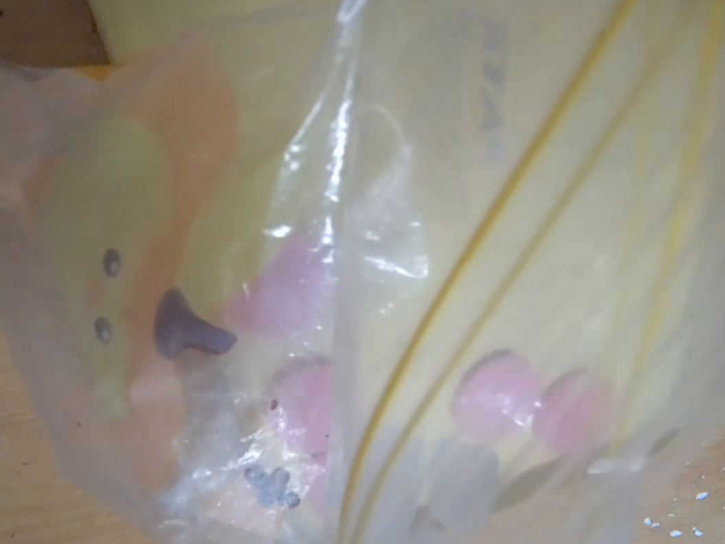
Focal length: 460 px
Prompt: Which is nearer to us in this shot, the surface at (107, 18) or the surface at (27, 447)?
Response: surface at (107, 18)

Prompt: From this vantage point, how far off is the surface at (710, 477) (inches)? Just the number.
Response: 11.6

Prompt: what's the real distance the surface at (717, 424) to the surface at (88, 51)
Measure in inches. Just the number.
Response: 14.1

